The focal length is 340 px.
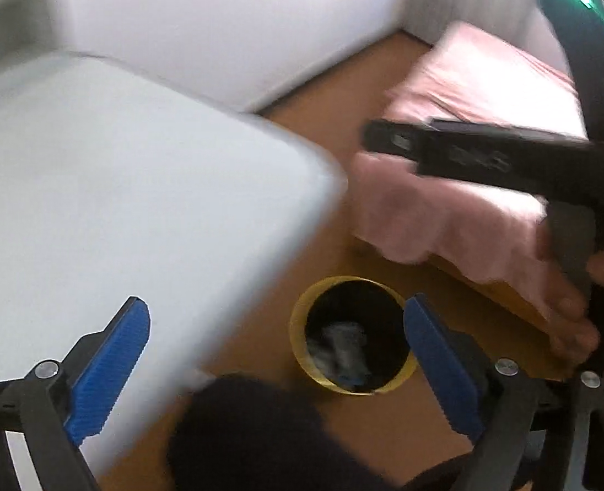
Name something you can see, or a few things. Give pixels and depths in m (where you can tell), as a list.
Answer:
- white table [79,208]: 0.201 m
- dark-clothed leg [261,465]

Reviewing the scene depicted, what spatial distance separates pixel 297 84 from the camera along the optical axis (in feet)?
4.75

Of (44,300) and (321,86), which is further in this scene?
(321,86)

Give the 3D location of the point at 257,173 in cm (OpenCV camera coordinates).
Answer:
(-3.3, -5.3, 24.4)

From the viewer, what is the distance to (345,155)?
1284mm

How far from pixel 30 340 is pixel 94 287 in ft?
0.18

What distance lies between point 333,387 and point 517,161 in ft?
1.71

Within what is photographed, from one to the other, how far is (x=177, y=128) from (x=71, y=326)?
18.3 cm

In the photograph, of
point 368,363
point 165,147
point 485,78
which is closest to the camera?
point 165,147

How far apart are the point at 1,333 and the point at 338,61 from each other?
192.2 centimetres

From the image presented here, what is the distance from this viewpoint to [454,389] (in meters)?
0.08

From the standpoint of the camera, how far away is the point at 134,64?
65.3 cm

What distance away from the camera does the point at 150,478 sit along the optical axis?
22.42 inches

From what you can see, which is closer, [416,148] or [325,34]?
[416,148]

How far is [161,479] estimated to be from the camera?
1.885ft

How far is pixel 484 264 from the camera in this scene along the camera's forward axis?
0.66 meters

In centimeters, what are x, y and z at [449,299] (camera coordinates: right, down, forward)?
(45.4, 17.3, 96.2)

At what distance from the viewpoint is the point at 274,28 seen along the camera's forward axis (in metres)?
1.04
